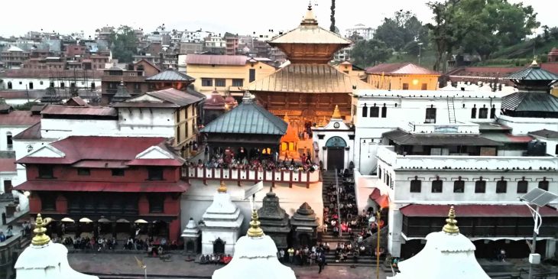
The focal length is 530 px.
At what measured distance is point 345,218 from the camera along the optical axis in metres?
31.3

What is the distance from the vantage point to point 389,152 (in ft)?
97.3

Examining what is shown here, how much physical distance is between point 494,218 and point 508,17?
2422 inches

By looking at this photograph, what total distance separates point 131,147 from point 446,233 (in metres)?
22.1

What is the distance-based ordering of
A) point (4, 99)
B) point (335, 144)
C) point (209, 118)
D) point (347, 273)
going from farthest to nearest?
point (4, 99) → point (209, 118) → point (335, 144) → point (347, 273)

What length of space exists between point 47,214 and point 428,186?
21191mm

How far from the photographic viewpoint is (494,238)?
28016 millimetres

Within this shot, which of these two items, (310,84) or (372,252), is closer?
(372,252)

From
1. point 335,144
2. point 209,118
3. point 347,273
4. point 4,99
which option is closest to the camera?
point 347,273

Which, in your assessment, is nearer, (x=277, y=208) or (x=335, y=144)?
(x=277, y=208)

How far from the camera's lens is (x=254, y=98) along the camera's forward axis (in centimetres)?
3941

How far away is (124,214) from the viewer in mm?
29703

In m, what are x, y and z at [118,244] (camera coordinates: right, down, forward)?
(-9.16, 6.01, 29.97)

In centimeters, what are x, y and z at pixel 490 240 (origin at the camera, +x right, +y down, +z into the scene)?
(1147, 548, 2856)

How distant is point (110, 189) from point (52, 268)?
1706cm

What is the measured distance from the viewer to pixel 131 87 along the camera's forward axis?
63000 mm

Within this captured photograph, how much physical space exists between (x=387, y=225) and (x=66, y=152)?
18.7 meters

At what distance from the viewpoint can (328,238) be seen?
29.8 metres

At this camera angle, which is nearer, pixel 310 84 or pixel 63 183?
pixel 63 183

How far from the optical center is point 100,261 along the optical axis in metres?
27.9

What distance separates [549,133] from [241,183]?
19287 mm

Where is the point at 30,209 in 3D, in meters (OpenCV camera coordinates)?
(-14.15, 4.00, 29.92)

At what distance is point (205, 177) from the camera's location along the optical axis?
30.7m
